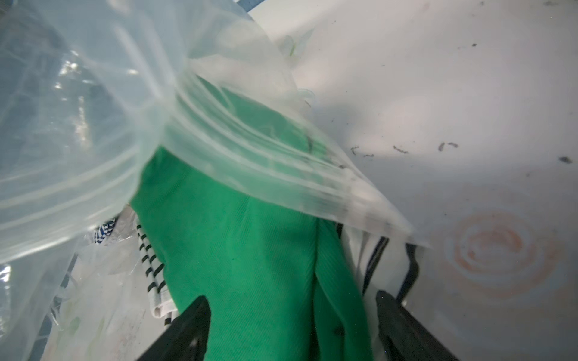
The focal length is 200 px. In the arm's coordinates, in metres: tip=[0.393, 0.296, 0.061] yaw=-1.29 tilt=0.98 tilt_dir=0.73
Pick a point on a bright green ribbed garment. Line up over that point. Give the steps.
Bright green ribbed garment: at (241, 251)
Spot straight below the gripper: (321, 295)
Error right in the image ~ -0.056 m
Error up in the image ~ 0.025 m
Image right, in the arm's axes = (cos(yaw), sin(yaw)) = (cos(-1.29), sin(-1.29)) = (0.277, -0.961)
Image up, in the arm's axes = (-sin(yaw), cos(yaw)) = (0.961, 0.277)
Move = error right * image right + error up * image up = -0.056 * (0.277, -0.961) + 0.025 * (0.961, 0.277) = (0.009, 0.061) m
Target = tip + move = (0.393, 0.296) + (0.009, 0.061) = (0.402, 0.357) m
Distance to move = sqrt(0.009**2 + 0.061**2) = 0.062 m
Lined up to begin with (within 0.02 m)? 0.062 >= 0.02, so no
